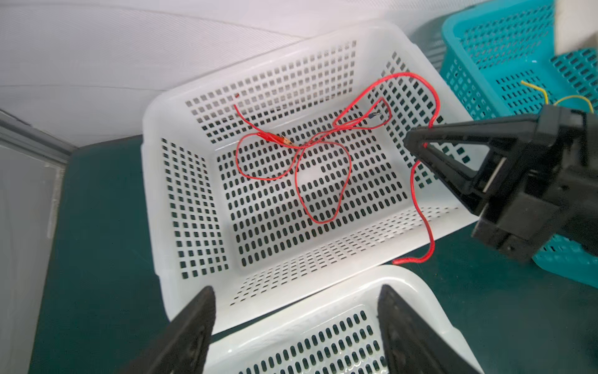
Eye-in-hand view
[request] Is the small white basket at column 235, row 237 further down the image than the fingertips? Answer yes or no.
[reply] No.
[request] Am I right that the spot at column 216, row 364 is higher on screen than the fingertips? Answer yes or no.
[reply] No.
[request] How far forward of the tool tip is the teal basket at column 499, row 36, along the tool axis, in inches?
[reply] Approx. 11.7in.
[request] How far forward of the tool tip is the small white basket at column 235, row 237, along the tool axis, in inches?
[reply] Approx. 6.9in.
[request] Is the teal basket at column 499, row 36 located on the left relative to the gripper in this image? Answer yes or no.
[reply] No.
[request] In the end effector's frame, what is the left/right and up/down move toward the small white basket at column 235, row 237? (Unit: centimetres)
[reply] Left 8.2cm, down 11.7cm.
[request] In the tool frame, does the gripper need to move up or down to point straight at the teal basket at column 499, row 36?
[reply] Up.
